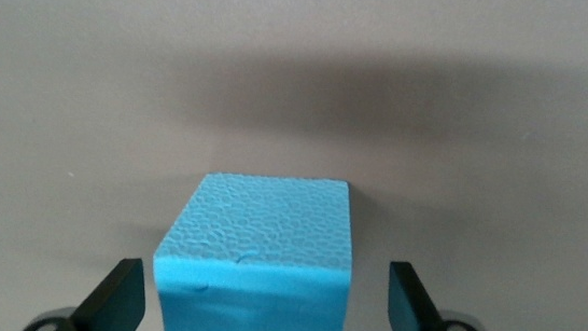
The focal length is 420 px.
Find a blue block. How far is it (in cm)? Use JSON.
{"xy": [253, 263], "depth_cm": 12.6}
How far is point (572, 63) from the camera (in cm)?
15.5
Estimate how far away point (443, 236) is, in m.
0.180
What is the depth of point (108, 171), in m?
0.184
